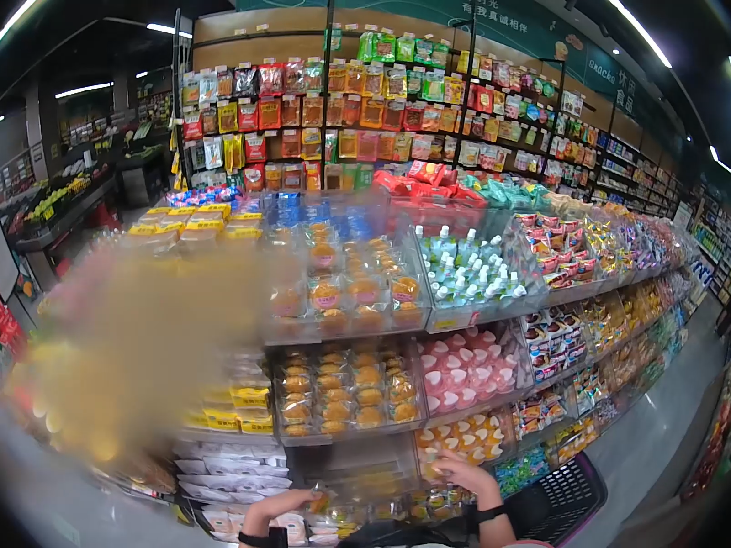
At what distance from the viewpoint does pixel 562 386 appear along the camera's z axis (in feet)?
2.545

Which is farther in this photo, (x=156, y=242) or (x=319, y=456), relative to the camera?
(x=319, y=456)

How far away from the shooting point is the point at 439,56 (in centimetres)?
169.3

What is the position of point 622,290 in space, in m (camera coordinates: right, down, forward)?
(1.263, 0.104, 0.953)

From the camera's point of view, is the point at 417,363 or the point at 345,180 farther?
the point at 345,180

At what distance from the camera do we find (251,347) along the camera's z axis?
46.0 cm

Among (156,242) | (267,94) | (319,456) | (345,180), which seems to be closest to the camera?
(156,242)

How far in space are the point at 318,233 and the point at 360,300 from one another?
18.0 cm

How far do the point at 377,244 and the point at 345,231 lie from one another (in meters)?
0.169

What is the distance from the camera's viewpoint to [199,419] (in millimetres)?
462

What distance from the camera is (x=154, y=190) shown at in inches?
109.36

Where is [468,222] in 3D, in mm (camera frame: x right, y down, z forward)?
(285, -141, 735)

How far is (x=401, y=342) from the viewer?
65.6 cm

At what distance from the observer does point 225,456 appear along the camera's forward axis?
0.503m

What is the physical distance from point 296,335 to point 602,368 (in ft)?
3.985

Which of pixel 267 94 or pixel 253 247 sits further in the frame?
pixel 267 94

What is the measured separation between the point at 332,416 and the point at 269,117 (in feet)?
6.682

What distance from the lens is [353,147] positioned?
6.990ft

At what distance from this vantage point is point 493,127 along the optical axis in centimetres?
212.1

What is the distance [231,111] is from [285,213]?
158.3 centimetres

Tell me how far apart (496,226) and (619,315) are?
70.6 centimetres

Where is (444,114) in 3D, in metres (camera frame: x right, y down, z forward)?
(0.665, -1.311, 2.007)

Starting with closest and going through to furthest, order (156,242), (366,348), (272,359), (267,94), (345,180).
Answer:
1. (156,242)
2. (272,359)
3. (366,348)
4. (267,94)
5. (345,180)
